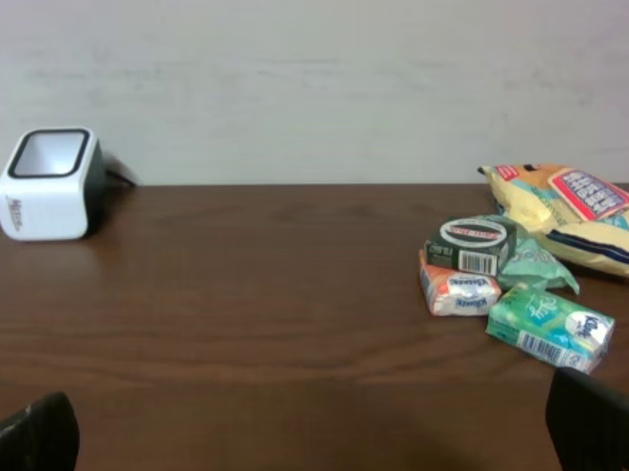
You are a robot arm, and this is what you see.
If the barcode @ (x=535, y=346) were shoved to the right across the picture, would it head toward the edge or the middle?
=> The edge
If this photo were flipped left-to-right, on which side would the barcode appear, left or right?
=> Left
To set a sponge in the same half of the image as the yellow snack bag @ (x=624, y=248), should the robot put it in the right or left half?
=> Right
